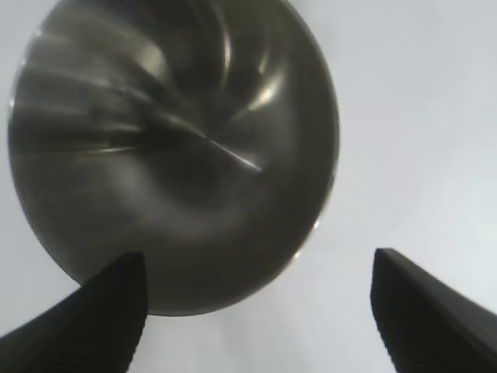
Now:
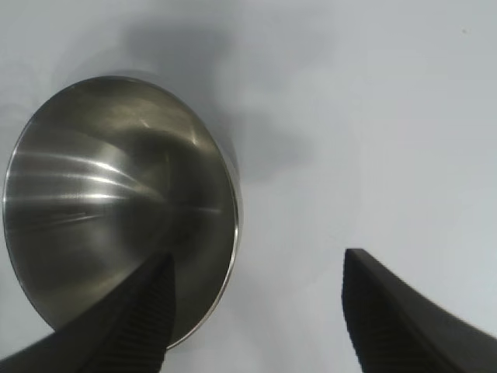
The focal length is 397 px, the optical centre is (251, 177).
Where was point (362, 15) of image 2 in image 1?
out of view
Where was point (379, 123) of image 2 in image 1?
out of view
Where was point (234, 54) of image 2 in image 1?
out of view
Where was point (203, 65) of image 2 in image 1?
out of view
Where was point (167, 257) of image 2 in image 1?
on the gripper
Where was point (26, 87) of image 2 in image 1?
out of view
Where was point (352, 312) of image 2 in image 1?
on the gripper
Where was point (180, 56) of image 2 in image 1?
out of view
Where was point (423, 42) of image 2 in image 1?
out of view
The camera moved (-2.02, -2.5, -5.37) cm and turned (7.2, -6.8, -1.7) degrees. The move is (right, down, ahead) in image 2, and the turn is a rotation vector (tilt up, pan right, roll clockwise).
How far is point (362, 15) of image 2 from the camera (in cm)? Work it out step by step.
Match in image 1: out of view, so can't triangulate
Estimated depth ≈ 23.1 cm
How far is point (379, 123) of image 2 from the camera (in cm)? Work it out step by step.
Match in image 1: out of view, so can't triangulate
Estimated depth ≈ 22.7 cm
